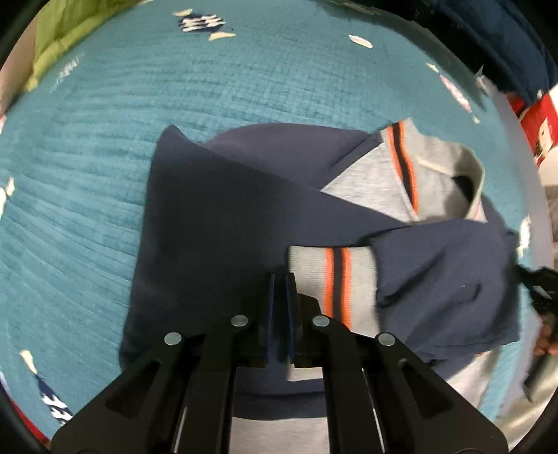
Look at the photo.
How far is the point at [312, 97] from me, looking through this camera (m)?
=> 0.18
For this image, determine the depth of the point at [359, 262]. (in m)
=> 0.14
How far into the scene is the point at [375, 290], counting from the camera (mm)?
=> 134
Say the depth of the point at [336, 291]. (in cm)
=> 13
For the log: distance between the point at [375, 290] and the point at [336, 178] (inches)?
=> 3
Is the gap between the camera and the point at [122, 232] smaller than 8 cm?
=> No
